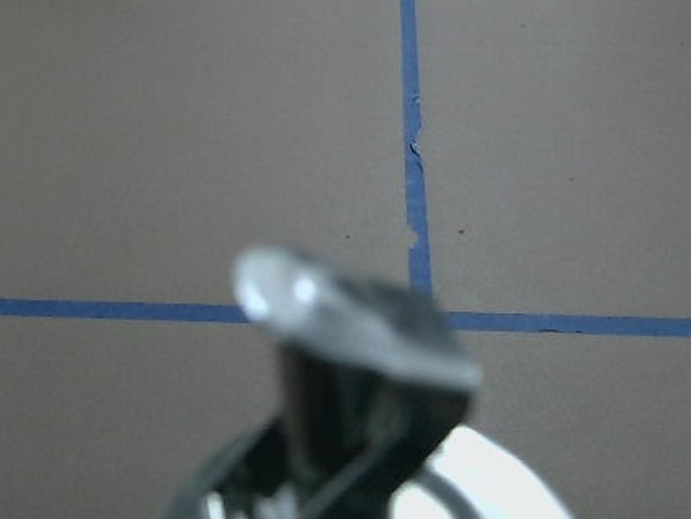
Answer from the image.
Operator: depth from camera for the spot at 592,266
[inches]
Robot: Roughly 13.9 inches.
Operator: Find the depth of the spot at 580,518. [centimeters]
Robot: Roughly 26.3 centimeters.
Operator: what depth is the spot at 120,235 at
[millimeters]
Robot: Roughly 363 millimeters.
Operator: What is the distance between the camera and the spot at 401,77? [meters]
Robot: Roughly 0.472 meters.
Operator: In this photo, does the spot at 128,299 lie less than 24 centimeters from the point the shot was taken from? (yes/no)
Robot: No.
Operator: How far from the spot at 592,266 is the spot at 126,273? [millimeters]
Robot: Roughly 214 millimeters.
